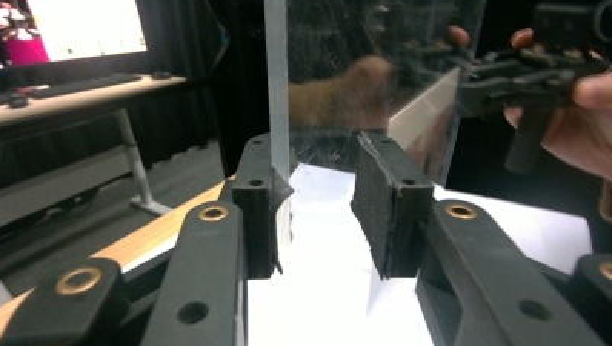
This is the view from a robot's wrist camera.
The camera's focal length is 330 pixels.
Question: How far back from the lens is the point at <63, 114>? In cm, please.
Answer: 105.5 centimetres

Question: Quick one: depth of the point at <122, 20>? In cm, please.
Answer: 163.3 centimetres

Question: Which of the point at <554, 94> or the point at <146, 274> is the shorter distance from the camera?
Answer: The point at <146, 274>

